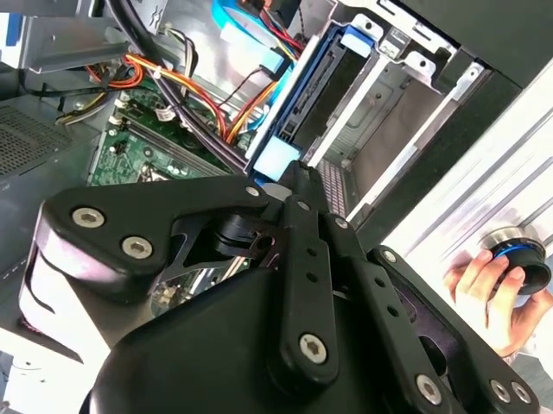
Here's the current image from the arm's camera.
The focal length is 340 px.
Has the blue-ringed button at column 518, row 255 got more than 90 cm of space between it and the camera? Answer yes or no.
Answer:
No
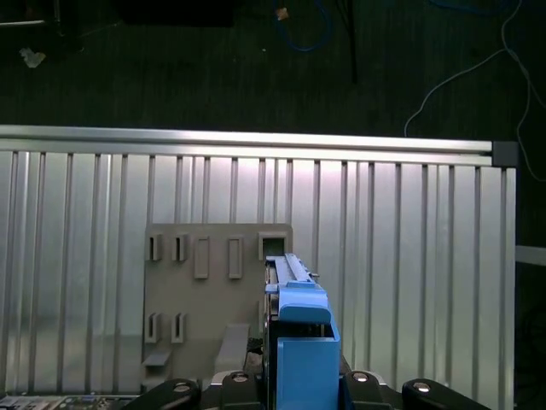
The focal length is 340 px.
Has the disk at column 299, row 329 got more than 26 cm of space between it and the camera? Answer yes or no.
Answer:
No
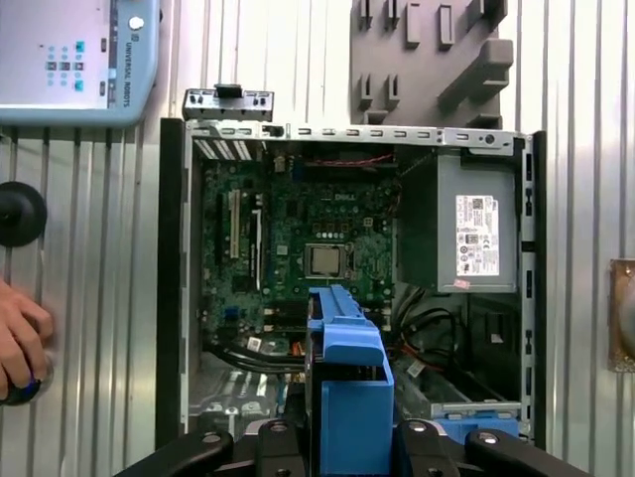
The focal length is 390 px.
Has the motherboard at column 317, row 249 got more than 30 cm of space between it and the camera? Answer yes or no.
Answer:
Yes
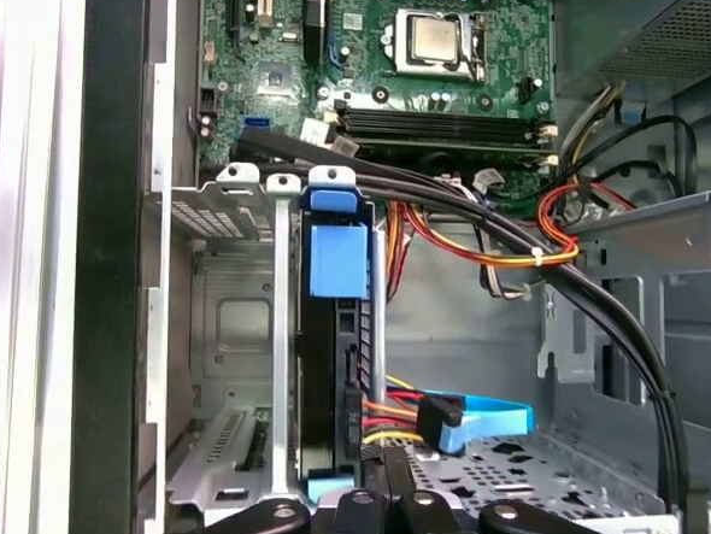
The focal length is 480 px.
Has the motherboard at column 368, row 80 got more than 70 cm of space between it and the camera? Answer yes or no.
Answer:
No
